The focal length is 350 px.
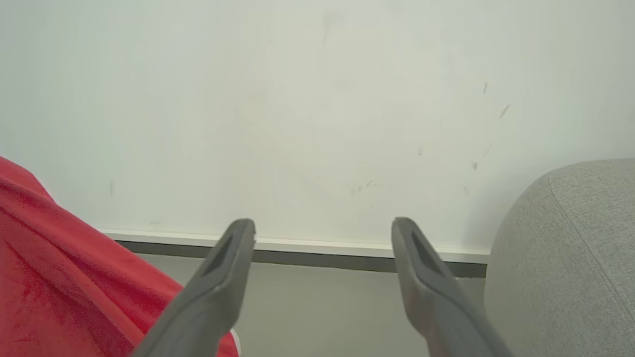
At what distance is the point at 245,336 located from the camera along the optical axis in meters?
0.616

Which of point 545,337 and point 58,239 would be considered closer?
point 58,239

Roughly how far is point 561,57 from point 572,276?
12.51 inches

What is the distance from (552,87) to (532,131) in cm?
6.4

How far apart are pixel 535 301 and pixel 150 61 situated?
0.663 metres

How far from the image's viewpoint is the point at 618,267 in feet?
0.825

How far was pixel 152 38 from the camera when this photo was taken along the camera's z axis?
596 millimetres

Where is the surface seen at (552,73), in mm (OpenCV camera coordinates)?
(321, -144, 467)

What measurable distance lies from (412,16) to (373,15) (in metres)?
0.052

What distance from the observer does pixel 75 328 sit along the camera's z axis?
255 millimetres

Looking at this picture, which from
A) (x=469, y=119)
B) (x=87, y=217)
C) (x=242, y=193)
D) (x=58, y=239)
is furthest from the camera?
(x=87, y=217)

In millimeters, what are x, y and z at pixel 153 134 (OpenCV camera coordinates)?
(-315, -83, 691)

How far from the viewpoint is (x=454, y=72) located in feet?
1.642

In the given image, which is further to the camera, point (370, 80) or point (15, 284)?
point (370, 80)

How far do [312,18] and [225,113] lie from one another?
219 mm

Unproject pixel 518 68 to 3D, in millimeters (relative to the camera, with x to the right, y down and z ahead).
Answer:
(277, -152, 476)

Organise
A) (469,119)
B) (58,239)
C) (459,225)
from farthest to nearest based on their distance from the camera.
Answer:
1. (459,225)
2. (469,119)
3. (58,239)

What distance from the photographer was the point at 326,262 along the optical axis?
0.729m

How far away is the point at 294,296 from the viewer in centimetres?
68.4

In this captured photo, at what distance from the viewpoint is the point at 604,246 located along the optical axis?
10.72 inches

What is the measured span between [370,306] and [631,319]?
45.5 cm

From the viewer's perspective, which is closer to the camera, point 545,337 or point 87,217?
point 545,337

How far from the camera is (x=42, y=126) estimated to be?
0.754 m
